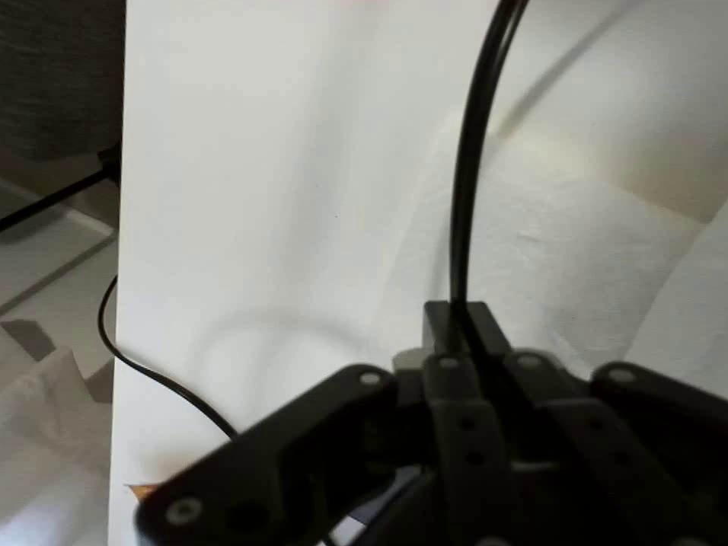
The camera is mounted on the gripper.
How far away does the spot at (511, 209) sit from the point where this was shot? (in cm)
Approx. 28.4 cm.
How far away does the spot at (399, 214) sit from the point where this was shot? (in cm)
Approx. 31.1 cm.
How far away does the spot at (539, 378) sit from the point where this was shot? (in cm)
Approx. 12.2 cm.
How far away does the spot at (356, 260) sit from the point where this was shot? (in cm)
Approx. 33.8 cm.
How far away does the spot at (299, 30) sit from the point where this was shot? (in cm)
Approx. 27.8 cm.
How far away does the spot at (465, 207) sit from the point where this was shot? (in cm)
Approx. 15.6 cm.
